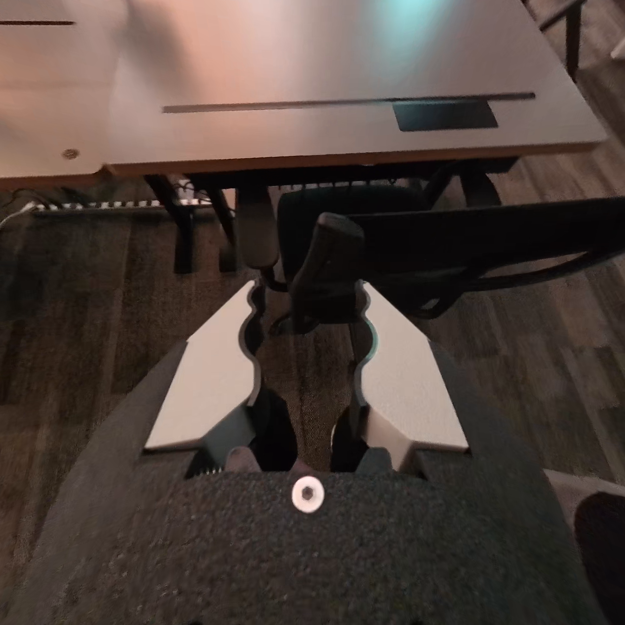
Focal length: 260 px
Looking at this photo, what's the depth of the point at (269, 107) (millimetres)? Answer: 650 millimeters
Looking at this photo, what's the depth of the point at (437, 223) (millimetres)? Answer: 260 millimeters
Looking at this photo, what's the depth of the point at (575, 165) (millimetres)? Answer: 1627 millimeters
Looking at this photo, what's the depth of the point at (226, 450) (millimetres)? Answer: 65 millimeters
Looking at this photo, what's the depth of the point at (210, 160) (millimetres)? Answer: 592 millimeters
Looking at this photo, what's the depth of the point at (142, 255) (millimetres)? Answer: 1288 millimeters
